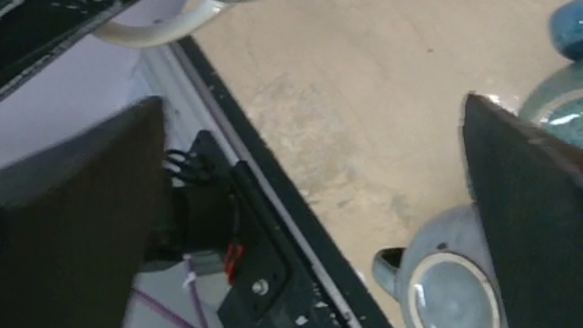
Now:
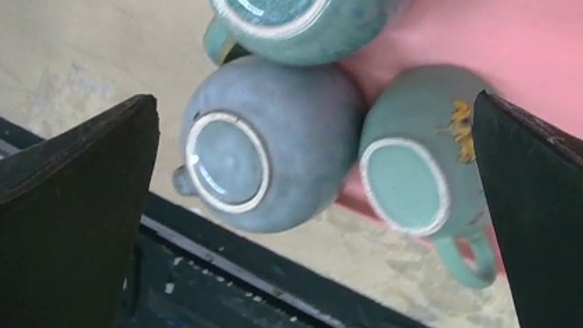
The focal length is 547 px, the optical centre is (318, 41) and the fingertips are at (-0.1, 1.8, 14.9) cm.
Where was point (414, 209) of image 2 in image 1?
out of view
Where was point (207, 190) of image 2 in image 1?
[419, 318]
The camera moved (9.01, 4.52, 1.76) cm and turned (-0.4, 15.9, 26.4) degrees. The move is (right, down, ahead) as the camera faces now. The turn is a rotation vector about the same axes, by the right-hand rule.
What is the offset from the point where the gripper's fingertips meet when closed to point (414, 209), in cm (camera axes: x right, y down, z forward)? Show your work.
Match in image 1: out of view, so can't triangulate
Depth: about 25.4 cm
Right of the camera = (x - centre x) * depth / focal length = (414 - 318) * 25.4 / 547 = 4.5 cm
Down from the camera = (y - centre y) * depth / focal length = (209 - 41) * 25.4 / 547 = 7.8 cm
From the fingertips = (right, down, depth) - fingertips = (4.5, 7.8, 25.4) - (-0.1, 1.8, 14.9) = (4.6, 6.0, 10.5) cm
Between the fingers? no
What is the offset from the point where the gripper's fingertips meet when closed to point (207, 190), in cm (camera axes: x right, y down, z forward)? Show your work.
Match in image 1: (419, 318)
Lens distortion: small
Corrected for the turn = (419, 318) rotated by (0.4, -15.9, -26.4) degrees = (378, 265)
Disparity in x = 378 - 207 = 171 px
Pixels from centre = 378 - 318 = 60 px
Depth = (focal length * move right - pixels from centre * move ahead) / disparity = (547 * 9.01 - 60 * 1.76) / 171 = (4928.47 - 105.6) / 171 = 4822.87 / 171 = 28.2 cm
Right of the camera = (x - centre x) * depth / focal length = (207 - 318) * 28.2 / 547 = -5.7 cm
Down from the camera = (y - centre y) * depth / focal length = (190 - 41) * 28.2 / 547 = 7.7 cm
From the fingertips = (right, down, depth) - fingertips = (-5.7, 7.7, 28.2) - (-0.1, 1.8, 14.9) = (-5.6, 5.9, 13.3) cm
Between the fingers? no
